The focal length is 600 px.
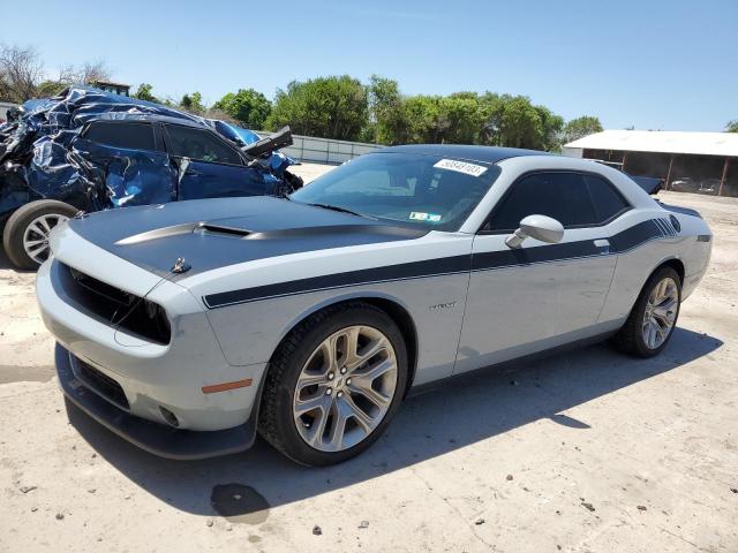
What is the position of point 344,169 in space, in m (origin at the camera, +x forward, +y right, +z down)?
(4.26, -0.17, -0.75)

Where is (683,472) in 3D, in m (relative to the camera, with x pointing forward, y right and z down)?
(3.23, 1.68, 1.05)

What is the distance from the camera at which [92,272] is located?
2607 mm

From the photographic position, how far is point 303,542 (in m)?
2.37

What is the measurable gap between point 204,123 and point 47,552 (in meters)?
6.21

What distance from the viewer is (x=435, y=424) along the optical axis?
346 centimetres

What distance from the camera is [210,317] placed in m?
2.31

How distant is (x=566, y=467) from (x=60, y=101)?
20.3ft

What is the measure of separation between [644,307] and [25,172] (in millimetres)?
5679

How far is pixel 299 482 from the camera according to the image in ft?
9.04

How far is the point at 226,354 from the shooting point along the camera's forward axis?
2.38 m

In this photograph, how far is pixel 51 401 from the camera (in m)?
3.28

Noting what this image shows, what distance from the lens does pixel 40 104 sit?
6.59 meters

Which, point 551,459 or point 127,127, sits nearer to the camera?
point 551,459

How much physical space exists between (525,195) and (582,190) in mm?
722

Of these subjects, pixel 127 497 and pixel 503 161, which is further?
pixel 503 161

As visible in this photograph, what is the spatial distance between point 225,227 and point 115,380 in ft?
2.82

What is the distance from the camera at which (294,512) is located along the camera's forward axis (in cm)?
255

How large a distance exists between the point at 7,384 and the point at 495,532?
2.79m

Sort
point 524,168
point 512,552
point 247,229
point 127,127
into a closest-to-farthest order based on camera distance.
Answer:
1. point 512,552
2. point 247,229
3. point 524,168
4. point 127,127

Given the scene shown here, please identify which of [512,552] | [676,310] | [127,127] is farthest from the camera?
[127,127]

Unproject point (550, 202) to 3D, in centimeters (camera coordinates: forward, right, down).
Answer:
(381, 115, -47)

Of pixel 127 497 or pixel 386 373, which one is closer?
pixel 127 497
